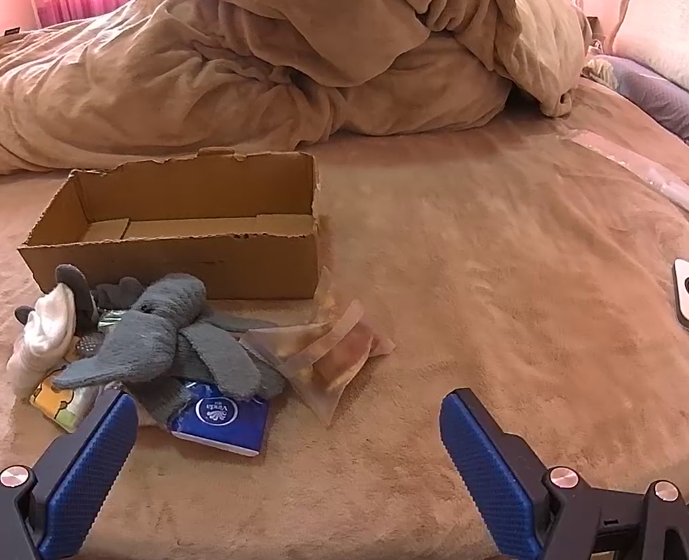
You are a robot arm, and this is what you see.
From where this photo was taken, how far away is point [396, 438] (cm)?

24.4 centimeters

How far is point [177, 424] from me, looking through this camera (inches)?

8.4 inches

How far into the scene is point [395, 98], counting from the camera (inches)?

20.7 inches

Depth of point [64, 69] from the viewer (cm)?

44.5 centimeters

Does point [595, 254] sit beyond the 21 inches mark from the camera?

no

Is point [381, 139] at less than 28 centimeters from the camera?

no

